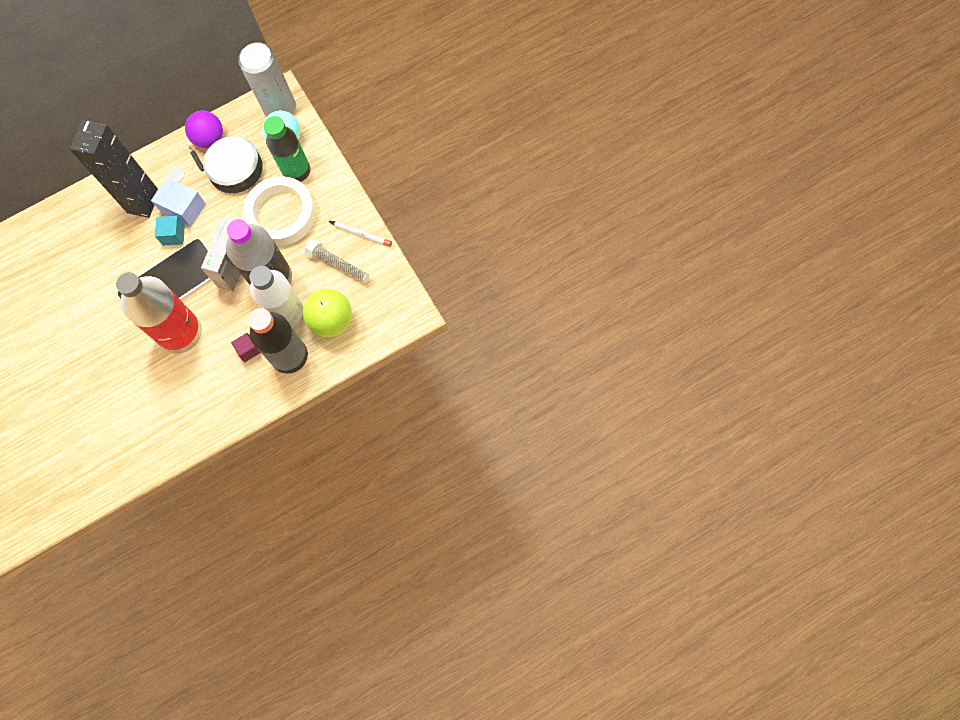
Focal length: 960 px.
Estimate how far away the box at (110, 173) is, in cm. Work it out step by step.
Physical span: about 6.0 cm
Opposite edges: (100, 183), (131, 155)
Span in the image = sqrt((131 - 100)^2 + (183 - 155)^2) = 42 px
Depth = focal length * physical span / span in the image = 960 * 6.0 / 42 = 137.1 cm
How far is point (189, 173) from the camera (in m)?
1.495
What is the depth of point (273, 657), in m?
1.923
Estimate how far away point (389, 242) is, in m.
1.419
